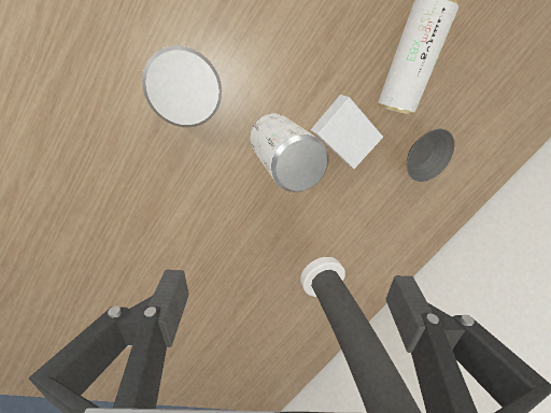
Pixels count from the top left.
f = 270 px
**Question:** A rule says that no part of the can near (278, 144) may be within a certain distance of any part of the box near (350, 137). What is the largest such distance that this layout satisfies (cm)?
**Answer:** 2.6 centimeters

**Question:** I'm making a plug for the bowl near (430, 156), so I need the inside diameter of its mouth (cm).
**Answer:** 8.9 centimeters

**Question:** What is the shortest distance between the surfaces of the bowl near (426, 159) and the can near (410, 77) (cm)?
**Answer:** 5.4 centimeters

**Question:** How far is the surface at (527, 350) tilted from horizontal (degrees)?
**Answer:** 90°

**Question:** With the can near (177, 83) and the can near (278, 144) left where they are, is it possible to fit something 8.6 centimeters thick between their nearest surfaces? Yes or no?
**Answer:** No

